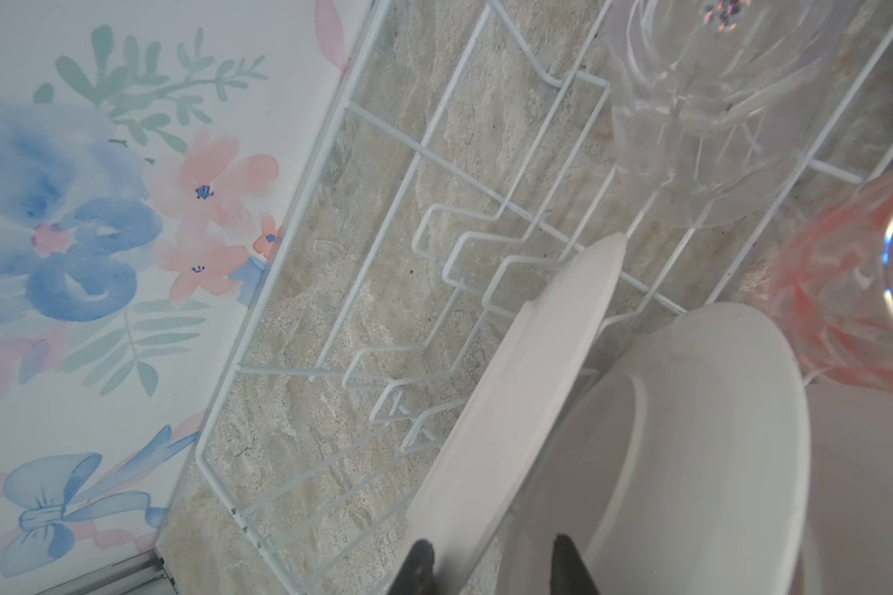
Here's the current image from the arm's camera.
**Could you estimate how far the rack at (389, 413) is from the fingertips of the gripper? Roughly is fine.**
Approximately 230 millimetres.

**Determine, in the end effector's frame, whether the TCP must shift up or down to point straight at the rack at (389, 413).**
Down.

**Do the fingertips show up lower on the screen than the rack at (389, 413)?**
Yes.

